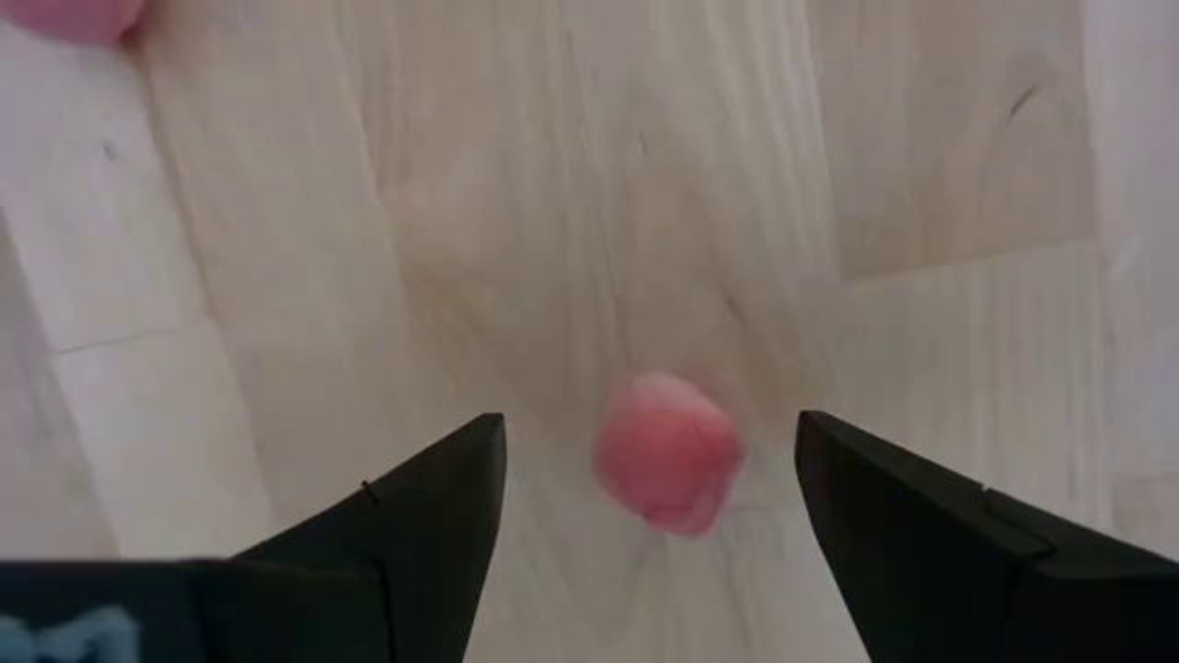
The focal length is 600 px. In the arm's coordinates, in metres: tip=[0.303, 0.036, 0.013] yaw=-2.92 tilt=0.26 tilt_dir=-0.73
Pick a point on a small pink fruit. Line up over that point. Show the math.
Small pink fruit: pixel (667, 452)
Where the gripper would land: (649, 434)
Offset right in the image ≈ 0.003 m
Offset up in the image ≈ -0.003 m
Image right, in the arm's axes = (cos(yaw), sin(yaw)) = (cos(-2.92), sin(-2.92)) = (-0.976, -0.220)
Image up, in the arm's axes = (-sin(yaw), cos(yaw)) = (0.220, -0.976)
Move = offset right × image right + offset up × image up = 0.003 × (-0.976, -0.220) + (-0.003) × (0.220, -0.976) = (-0.004, 0.002) m
New position = tip + move = (0.303, 0.036) + (-0.004, 0.002) = (0.299, 0.038) m
Distance to move = √((-0.004)² + 0.002²) = 0.004 m
Lined up already (within 0.02 m)? 0.004 < 0.02, so yes
